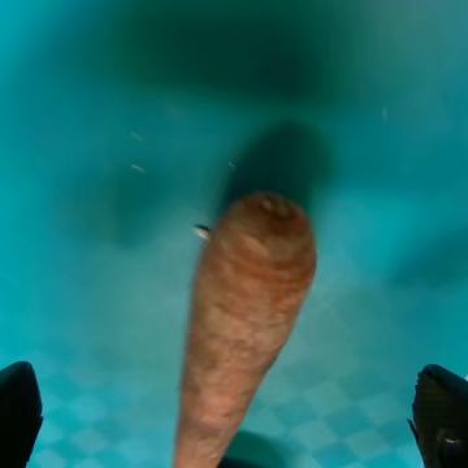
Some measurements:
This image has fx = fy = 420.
Query: In which direction and by how much should the end effector translate sideways to align with the carrot at x=256, y=271?
Result: Roughly 0.7cm right for the carrot at x=256, y=271.
